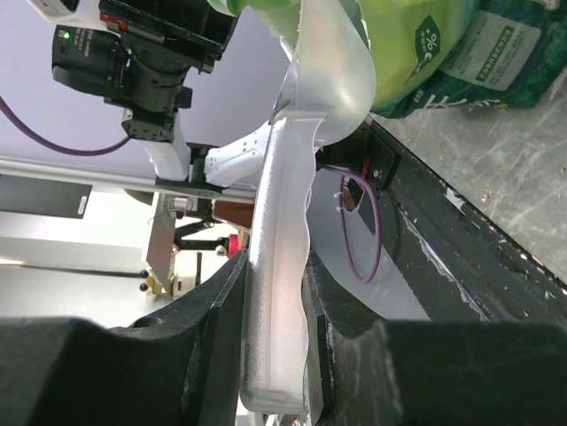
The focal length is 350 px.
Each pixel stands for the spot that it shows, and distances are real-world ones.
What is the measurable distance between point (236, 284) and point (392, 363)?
7.6cm

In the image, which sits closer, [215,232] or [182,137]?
[182,137]

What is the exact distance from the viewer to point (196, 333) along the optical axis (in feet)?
0.208

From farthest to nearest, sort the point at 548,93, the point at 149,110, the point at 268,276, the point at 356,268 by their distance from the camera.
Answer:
the point at 356,268
the point at 149,110
the point at 548,93
the point at 268,276

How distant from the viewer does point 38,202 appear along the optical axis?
0.837 metres

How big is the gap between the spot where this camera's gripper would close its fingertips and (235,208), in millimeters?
759

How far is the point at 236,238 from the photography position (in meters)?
1.431

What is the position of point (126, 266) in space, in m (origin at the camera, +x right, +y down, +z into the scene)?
(-1.490, 0.504, 3.156)

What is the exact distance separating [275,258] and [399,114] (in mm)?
241

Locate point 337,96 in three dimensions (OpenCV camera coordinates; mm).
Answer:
(23, -55, 168)

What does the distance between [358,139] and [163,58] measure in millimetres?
295

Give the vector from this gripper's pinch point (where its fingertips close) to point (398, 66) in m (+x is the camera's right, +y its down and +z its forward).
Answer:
(0.069, -0.104, 0.056)

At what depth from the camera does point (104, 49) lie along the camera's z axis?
0.331 m

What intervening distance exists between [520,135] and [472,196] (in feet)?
0.220

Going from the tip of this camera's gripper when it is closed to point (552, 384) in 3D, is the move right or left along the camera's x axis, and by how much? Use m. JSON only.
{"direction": "right", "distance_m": 0.028}

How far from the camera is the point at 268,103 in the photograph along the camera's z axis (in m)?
0.770

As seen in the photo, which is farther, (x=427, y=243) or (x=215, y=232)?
(x=215, y=232)

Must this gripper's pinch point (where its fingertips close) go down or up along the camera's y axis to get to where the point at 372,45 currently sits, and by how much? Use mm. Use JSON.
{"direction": "up", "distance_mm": 110}

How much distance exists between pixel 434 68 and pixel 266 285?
7.89 inches

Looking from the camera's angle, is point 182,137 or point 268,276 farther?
point 182,137

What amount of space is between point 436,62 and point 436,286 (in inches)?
8.65

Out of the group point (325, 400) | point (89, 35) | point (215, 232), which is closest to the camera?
point (325, 400)

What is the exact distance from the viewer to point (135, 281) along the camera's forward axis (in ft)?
9.869

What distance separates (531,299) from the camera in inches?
10.10

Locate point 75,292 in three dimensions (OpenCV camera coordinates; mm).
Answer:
(-1780, 674, 2869)

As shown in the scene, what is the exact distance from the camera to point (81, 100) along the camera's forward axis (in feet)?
2.265

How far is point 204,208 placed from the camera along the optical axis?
1.077 meters
